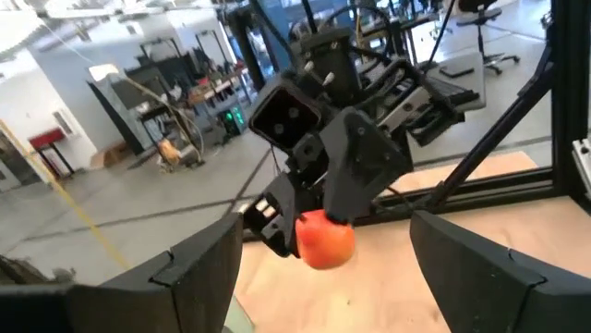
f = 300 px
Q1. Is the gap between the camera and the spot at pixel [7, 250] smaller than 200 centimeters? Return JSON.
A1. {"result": false}

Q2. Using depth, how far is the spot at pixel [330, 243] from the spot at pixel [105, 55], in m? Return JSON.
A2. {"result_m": 6.563}

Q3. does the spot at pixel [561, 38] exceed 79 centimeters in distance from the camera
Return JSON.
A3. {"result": false}

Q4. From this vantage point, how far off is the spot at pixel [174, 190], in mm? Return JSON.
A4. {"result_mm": 4009}

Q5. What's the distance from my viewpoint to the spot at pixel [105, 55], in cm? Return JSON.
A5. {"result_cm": 531.6}

